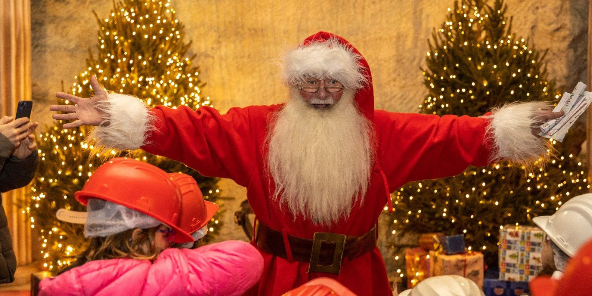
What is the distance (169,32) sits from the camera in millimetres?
5409

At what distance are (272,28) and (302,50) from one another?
10.6ft

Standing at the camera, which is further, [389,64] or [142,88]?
[389,64]

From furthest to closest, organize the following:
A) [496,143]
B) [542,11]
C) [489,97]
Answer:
[542,11] → [489,97] → [496,143]

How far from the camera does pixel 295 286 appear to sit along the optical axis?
9.74 feet

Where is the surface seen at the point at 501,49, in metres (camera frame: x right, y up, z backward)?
(1.59, 0.76, -4.96)

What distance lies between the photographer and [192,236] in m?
2.40

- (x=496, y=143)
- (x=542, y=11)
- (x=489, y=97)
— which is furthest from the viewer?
(x=542, y=11)

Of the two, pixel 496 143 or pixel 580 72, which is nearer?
pixel 496 143

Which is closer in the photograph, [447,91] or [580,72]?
[447,91]

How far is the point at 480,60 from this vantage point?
4969 millimetres

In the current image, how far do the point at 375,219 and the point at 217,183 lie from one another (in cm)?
247

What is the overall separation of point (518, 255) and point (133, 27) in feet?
11.4

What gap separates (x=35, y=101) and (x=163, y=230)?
4898mm

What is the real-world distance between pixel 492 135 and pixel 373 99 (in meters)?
0.65

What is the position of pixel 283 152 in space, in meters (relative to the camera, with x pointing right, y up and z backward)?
(-0.06, -0.02, -3.05)

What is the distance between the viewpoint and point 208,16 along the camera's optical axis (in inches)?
248

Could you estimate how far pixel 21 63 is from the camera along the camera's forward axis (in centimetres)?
602

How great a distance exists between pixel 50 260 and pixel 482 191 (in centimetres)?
344

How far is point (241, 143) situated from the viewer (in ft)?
10.1

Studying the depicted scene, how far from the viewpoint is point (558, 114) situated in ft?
9.42

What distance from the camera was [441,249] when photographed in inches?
196

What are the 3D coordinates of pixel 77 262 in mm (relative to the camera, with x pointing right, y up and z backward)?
(-678, -354, -1980)
